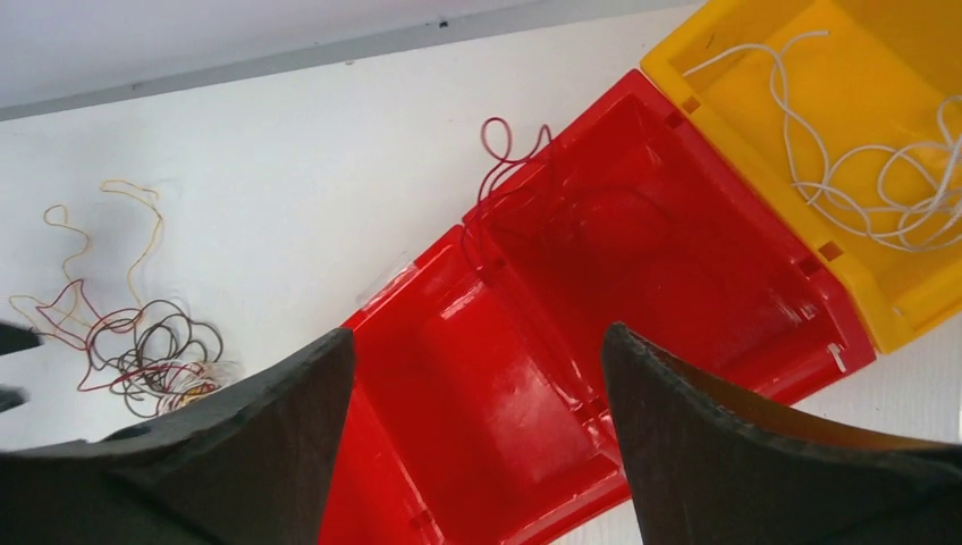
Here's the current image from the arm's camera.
Which side would I find the red plastic bin seen at (626,235) on relative to my fingers, left or right? Tell me briefly. Right for the red plastic bin seen at (626,235).
Teleop check — nudging the hand 70 mm forward, would it still be short of the red plastic bin seen at (626,235)? (yes/no) Yes
How far does the TCP still need to travel forward to reach the level of the yellow bin seen at (876,73)? Tell me briefly. Approximately 167 mm.
Estimate how far the yellow bin seen at (876,73) sits to the left or right of the gripper tips. Answer in a sentence. That's 211 mm to the right.
